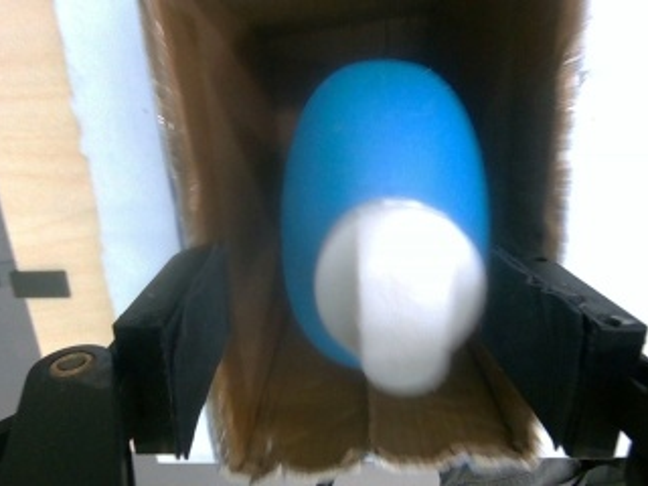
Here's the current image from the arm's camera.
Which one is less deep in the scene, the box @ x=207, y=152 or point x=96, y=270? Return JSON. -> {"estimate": "box @ x=207, y=152"}
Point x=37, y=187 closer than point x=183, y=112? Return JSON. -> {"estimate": false}
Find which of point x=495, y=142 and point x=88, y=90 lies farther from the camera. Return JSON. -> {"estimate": "point x=88, y=90"}
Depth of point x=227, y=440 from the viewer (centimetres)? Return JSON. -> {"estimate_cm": 13.1}
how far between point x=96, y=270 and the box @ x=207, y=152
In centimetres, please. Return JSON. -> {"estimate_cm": 23.4}
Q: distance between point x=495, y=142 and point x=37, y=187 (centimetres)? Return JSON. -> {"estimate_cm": 30.3}
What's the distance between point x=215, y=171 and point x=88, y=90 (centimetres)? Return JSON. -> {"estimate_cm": 19.4}
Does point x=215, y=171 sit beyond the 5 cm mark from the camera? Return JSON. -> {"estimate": true}
